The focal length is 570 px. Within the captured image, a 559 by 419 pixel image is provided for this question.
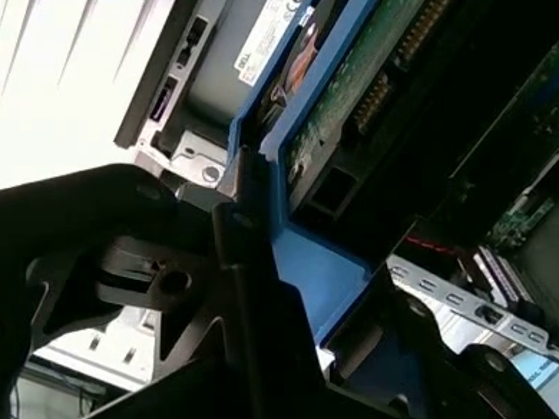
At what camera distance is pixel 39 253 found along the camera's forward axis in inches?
3.29

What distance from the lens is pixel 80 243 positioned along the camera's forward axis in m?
0.09

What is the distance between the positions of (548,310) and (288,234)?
0.39 metres

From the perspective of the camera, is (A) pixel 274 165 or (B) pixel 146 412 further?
(A) pixel 274 165

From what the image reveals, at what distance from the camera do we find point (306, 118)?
0.15m

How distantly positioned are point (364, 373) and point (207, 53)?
0.23m

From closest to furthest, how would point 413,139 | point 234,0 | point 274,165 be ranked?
point 413,139 → point 274,165 → point 234,0

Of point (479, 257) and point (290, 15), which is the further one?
point (479, 257)

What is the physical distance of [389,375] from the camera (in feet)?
0.35

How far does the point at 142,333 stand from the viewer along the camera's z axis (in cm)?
58.7

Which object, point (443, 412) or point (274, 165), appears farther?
point (274, 165)

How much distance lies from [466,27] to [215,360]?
0.253 feet

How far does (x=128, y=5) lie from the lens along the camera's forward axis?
1.443 ft

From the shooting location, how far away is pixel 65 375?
4.715ft

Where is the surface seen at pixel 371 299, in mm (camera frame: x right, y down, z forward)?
(21, 21, 130)

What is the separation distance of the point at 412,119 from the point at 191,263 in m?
0.05

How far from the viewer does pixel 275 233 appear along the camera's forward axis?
125mm

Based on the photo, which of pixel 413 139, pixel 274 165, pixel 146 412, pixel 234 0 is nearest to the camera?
pixel 146 412

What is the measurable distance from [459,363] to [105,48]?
41.2cm

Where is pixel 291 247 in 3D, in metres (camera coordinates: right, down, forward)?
(0.003, 0.009, 0.126)

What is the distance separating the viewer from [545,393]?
58.8 centimetres

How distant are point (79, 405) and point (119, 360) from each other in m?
1.09

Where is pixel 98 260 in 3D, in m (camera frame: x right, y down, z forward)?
(-0.032, 0.009, 0.100)
